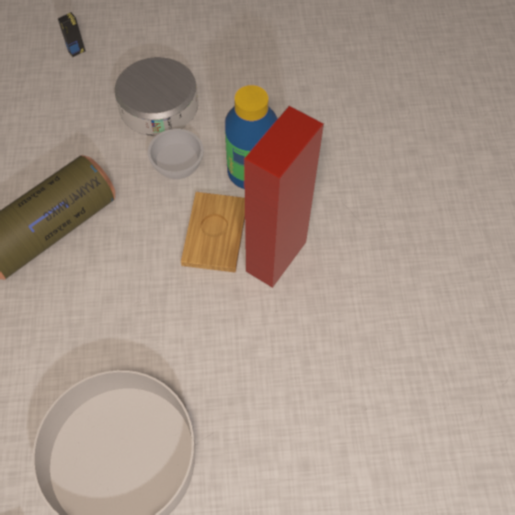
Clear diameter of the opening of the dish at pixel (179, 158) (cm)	5
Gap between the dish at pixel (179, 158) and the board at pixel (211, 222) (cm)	2
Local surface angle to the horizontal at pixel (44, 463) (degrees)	87
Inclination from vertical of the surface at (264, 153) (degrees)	90
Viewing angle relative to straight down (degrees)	28
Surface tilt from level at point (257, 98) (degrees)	0
